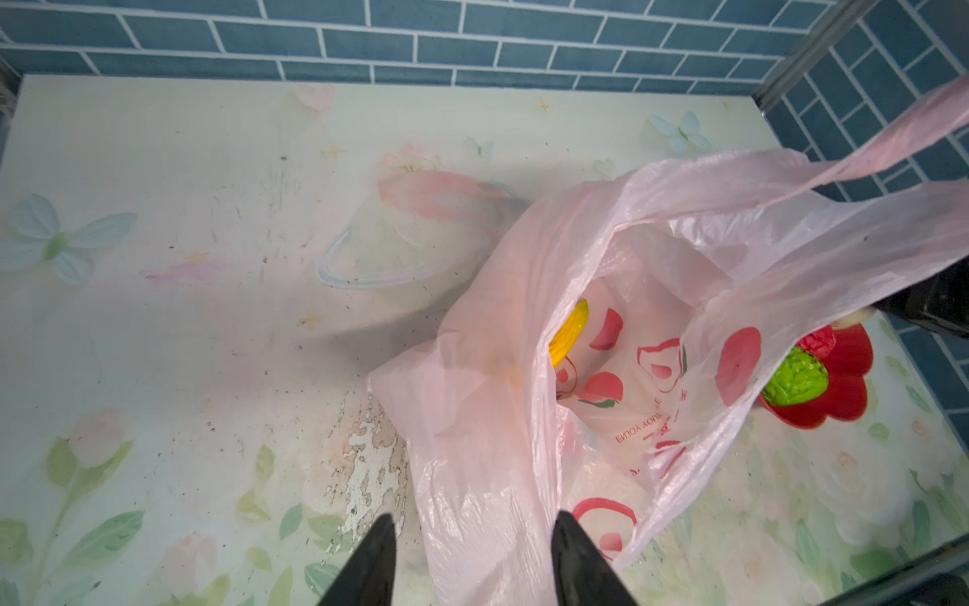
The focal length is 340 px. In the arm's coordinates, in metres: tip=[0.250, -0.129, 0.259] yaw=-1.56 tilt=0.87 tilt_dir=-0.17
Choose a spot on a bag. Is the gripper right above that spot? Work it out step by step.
Bag: pixel (711, 259)
Where the gripper would land: (421, 501)
Gap right in the image ≈ 0.188 m
Gap up in the image ≈ 0.144 m
Image right, in the arm's axes = (cos(yaw), sin(yaw)) = (cos(-1.56), sin(-1.56)) = (0.011, -1.000)
Image up, in the arm's axes = (-sin(yaw), cos(yaw)) = (1.000, 0.011)
Move = gap right × image right + gap up × image up = 0.188 × (0.011, -1.000) + 0.144 × (1.000, 0.011) = (0.146, -0.186) m
Goal = tip + move = (0.250, -0.129) + (0.146, -0.186) = (0.396, -0.315) m
Distance to move = √(0.146² + (-0.186)²) = 0.236 m
Lined up (within 0.02 m)? 0.236 ≥ 0.02, so no
